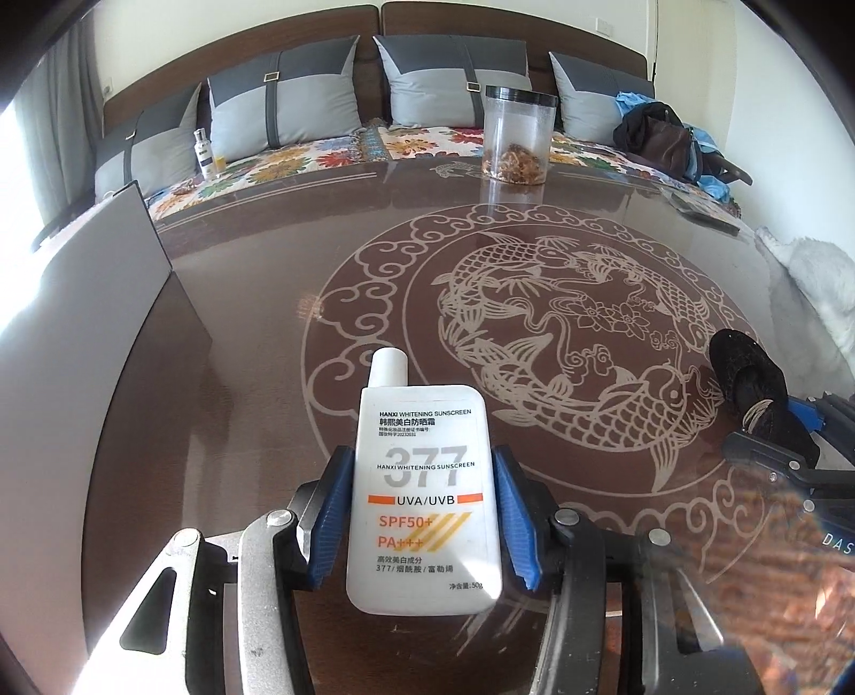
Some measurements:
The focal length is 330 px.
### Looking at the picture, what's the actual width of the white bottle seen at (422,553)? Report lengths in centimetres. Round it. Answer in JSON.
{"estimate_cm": 4}

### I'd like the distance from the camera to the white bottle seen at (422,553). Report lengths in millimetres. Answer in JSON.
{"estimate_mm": 85}

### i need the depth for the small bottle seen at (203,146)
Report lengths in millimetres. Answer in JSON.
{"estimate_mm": 626}

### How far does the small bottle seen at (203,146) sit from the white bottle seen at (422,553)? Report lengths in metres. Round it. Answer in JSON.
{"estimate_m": 1.08}

